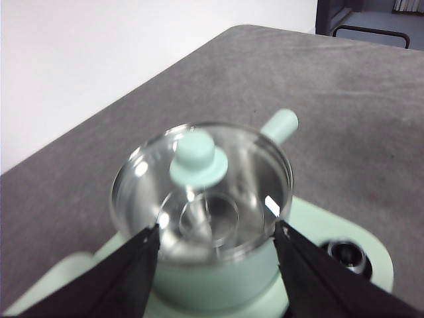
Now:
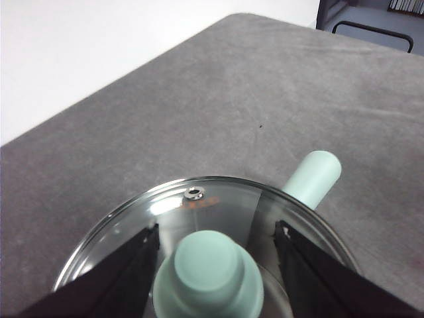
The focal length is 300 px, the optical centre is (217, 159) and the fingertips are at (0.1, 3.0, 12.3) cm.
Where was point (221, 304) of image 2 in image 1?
[203, 165]
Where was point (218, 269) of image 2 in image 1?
[202, 150]
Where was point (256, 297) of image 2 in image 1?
[223, 166]
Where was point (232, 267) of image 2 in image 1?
[209, 149]
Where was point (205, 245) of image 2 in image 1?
[194, 140]
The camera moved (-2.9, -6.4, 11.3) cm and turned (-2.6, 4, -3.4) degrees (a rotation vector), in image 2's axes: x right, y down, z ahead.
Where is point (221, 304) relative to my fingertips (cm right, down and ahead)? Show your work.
In image 1: (203, 165)
Lens distortion: small
Corrected for the turn = (203, 165) rotated by (2.6, -4, 3.4) degrees = (182, 150)
Parallax in y = 150 - 304 = -154 px
Pixels from centre = 150 - 159 = -9 px
Depth = (focal length × move down - pixels from centre × move ahead) / parallax = (300 × (-6.4) - (-9) × 11.3) / (-154) = (-1920 - (-101.7)) / (-154) = -1818.3 / (-154) = 11.8 cm
Right of the camera = (x - centre x) × depth / focal length = (221 - 217) × 11.8 / 300 = 0.2 cm
Down from the camera = (y - centre y) × depth / focal length = (304 - 159) × 11.8 / 300 = 5.7 cm
Offset = (right, down, depth) - fingertips = (0.2, 5.7, 11.8) - (0.1, 3.0, 12.3) = (0.1, 2.7, -0.5) cm
Between the fingers? no
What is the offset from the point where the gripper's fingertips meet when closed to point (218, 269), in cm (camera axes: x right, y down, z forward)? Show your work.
In image 1: (202, 150)
Lens distortion: small
Corrected for the turn = (202, 150) rotated by (2.6, -4, 3.4) degrees = (182, 135)
Parallax in y = 135 - 269 = -134 px
Pixels from centre = 135 - 159 = -24 px
Depth = (focal length × move down - pixels from centre × move ahead) / parallax = (300 × (-6.4) - (-24) × 11.3) / (-134) = (-1920 - (-271.2)) / (-134) = -1648.8 / (-134) = 12.3 cm
Right of the camera = (x - centre x) × depth / focal length = (218 - 217) × 12.3 / 300 = 0.0 cm
Down from the camera = (y - centre y) × depth / focal length = (269 - 159) × 12.3 / 300 = 4.5 cm
Offset = (right, down, depth) - fingertips = (0.0, 4.5, 12.3) - (0.1, 3.0, 12.3) = (-0.1, 1.5, 0.0) cm
Between the fingers? maybe
